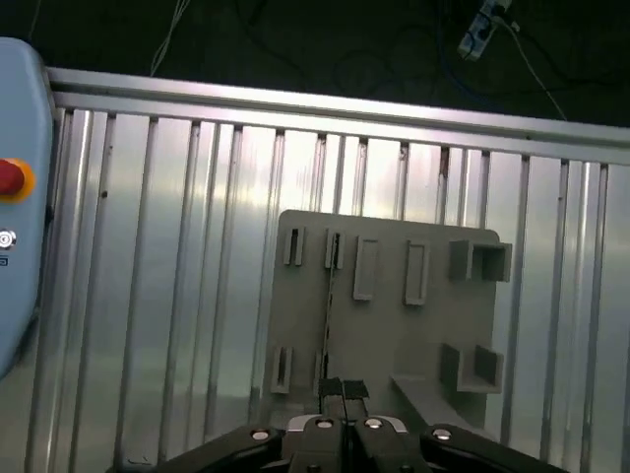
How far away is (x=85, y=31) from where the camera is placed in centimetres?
117.8

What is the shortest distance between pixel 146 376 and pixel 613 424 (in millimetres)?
443

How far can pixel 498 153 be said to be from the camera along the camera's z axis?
374mm

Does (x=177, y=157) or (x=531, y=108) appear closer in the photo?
(x=177, y=157)

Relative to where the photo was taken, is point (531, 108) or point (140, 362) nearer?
point (140, 362)

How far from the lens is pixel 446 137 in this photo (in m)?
0.372

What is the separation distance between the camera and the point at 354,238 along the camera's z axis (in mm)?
357

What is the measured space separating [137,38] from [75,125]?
1.011m

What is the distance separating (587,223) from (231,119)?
0.356m

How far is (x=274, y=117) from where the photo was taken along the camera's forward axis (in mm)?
368

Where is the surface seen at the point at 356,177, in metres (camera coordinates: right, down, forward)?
(0.041, -0.061, 0.371)

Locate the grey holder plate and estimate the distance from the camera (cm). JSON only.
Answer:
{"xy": [394, 330], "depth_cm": 35.7}

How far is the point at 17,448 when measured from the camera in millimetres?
350

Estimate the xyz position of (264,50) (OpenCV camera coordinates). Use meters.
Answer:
(-0.149, -0.581, 1.177)

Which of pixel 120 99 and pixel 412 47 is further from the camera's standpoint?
pixel 412 47

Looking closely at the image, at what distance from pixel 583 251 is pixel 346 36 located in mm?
1044

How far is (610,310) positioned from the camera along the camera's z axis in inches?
14.64

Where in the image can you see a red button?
(9, 177)

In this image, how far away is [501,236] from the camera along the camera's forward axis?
0.371 meters
